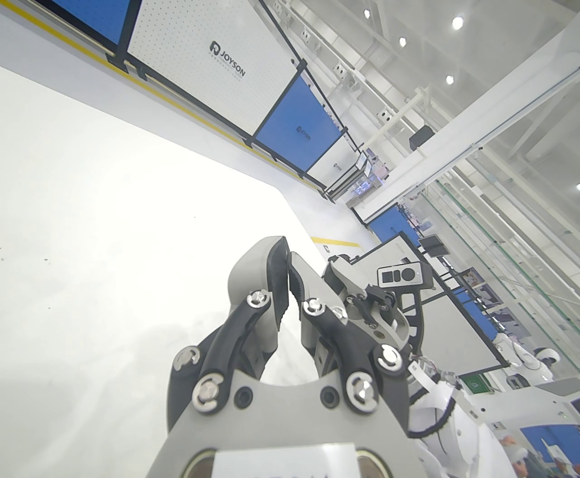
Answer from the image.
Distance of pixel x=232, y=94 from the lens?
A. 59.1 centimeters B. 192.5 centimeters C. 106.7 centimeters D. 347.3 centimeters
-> B.
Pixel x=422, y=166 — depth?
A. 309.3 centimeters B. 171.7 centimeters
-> A.
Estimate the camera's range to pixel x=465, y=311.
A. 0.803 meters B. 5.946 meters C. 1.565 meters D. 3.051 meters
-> A.
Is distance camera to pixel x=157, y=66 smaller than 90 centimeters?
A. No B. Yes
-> A.
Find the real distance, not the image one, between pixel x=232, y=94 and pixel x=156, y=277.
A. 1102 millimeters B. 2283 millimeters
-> B.
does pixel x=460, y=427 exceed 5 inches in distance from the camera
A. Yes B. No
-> A.
